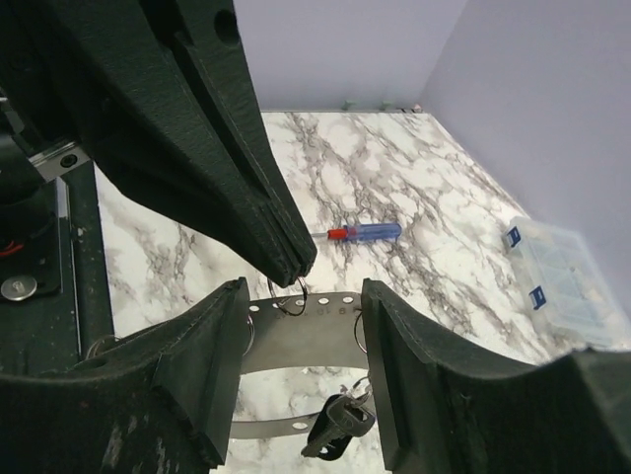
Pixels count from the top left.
Query: Which of right or left would make the claim 'the red-and-blue screwdriver at 362,232 isn't on the gripper's ___' the truth, judging by the camera view? Return JSON.
Result: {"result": "left"}
Query: Pulled directly away from the camera, would the red-and-blue screwdriver at 362,232 lead the way ahead of the black-tag key at 342,422? Return JSON.
Result: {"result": "yes"}
Query: Towing the red-and-blue screwdriver at 362,232 and the black-tag key at 342,422 away from the lens together, is the black-tag key at 342,422 the trailing one? Return JSON.
Result: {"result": "yes"}
Query: If someone wants to set a spoon beside the red-and-blue screwdriver at 362,232 on the side opposite the gripper, which side, right or left, in the camera's view should they use? Return JSON.
Result: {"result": "right"}
